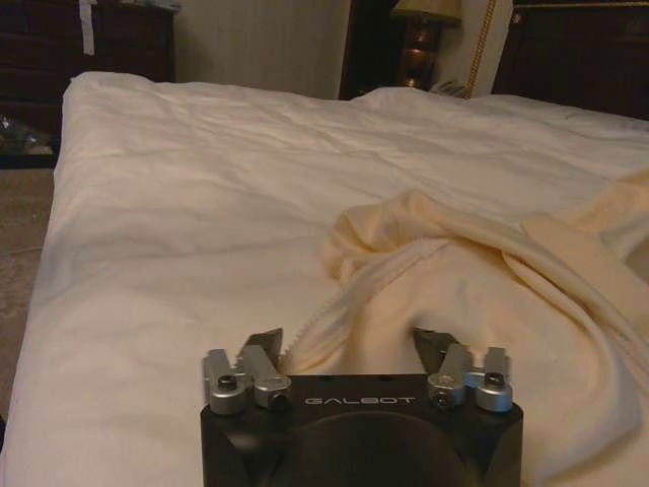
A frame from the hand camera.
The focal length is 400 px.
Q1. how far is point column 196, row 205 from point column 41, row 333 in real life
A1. ~0.208 m

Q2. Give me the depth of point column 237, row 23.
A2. ~3.169 m

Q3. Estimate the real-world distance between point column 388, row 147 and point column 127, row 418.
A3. ~0.749 m

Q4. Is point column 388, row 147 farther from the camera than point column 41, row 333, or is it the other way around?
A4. Point column 388, row 147

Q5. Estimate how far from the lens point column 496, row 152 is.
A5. ~0.958 m

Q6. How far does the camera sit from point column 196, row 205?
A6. ~0.439 m

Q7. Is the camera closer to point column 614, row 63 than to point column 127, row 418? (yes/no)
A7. No

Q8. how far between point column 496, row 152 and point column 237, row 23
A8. ~2.928 m

